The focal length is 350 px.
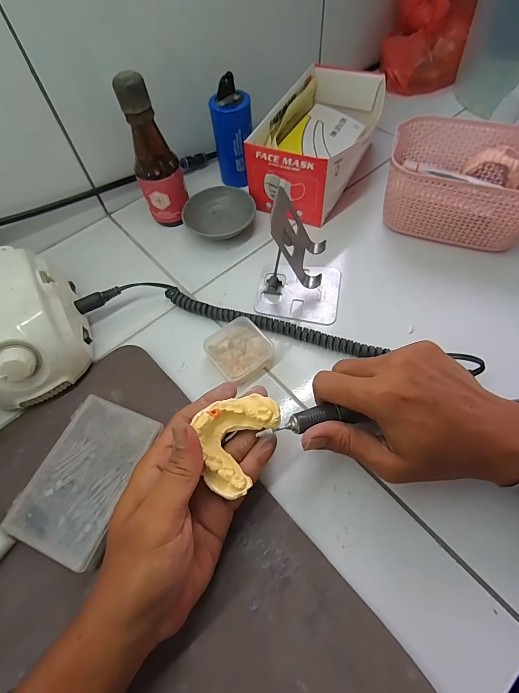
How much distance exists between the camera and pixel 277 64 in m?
0.537

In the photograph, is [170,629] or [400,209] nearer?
[170,629]

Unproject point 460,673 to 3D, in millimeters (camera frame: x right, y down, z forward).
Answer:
(130, 212, 229)

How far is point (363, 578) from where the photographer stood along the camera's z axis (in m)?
0.258

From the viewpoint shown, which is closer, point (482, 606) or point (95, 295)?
point (482, 606)

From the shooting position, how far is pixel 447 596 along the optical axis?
0.826 feet

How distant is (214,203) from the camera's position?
454 millimetres

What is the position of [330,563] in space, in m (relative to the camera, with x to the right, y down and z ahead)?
(0.053, 0.162, 0.264)

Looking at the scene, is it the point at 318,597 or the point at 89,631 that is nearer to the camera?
the point at 89,631

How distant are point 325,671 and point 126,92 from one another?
49.7 cm

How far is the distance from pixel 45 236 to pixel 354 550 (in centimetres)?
46.4

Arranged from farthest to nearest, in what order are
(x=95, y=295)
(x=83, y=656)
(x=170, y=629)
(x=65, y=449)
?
1. (x=95, y=295)
2. (x=65, y=449)
3. (x=170, y=629)
4. (x=83, y=656)

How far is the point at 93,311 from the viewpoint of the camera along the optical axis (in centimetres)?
39.4

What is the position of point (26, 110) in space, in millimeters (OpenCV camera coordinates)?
(-292, -295, 442)

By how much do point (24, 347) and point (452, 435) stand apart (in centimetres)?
34.6

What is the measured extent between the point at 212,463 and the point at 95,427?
0.410ft

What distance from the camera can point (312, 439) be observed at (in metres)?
0.255

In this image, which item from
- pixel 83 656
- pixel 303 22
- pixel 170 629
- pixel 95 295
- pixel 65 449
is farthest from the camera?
pixel 303 22

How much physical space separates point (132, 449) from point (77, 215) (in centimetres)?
31.8

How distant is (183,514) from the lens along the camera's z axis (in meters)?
0.222

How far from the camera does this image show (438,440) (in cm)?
23.4

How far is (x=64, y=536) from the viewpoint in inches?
10.39

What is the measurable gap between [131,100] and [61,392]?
0.954 feet
